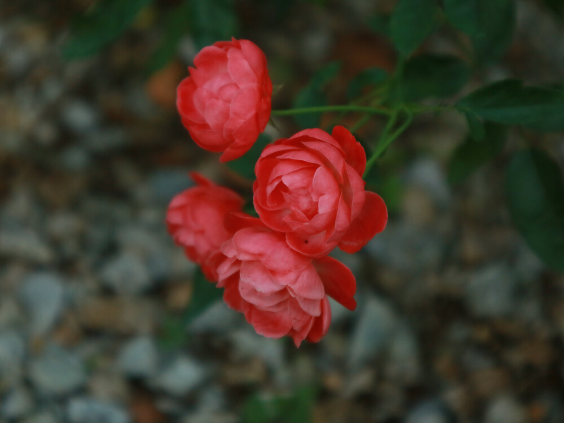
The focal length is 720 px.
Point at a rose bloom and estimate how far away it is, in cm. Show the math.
Location: (279, 282)
Edges: (221, 246), (330, 314)
Span in the image = √((330 - 221)² + (314 - 246)²) = 128 px
Physical span ≈ 4.1 cm
Distance from the camera = focal length × physical span / span in the image = 720 × 4.1 / 128 = 23.1 cm
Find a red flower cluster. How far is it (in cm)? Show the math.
Location: (283, 201)
Edges: (216, 43), (320, 339)
Span in the image = √((320 - 216)² + (339 - 43)²) = 314 px
Physical span ≈ 10.0 cm
Distance from the camera = focal length × physical span / span in the image = 720 × 10.0 / 314 = 22.9 cm
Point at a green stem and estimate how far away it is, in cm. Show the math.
Location: (333, 109)
Edges: (271, 112), (390, 110)
Span in the image = √((390 - 271)² + (112 - 110)²) = 119 px
Physical span ≈ 4.2 cm
Distance from the camera = focal length × physical span / span in the image = 720 × 4.2 / 119 = 25.4 cm
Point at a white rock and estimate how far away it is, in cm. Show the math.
Location: (42, 300)
Edges: (42, 272), (42, 334)
Span in the image = 334 - 272 = 62 px
Physical span ≈ 3.5 cm
Distance from the camera = focal length × physical span / span in the image = 720 × 3.5 / 62 = 40.6 cm
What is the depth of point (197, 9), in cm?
31.2
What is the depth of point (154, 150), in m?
0.470
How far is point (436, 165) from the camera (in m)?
0.464
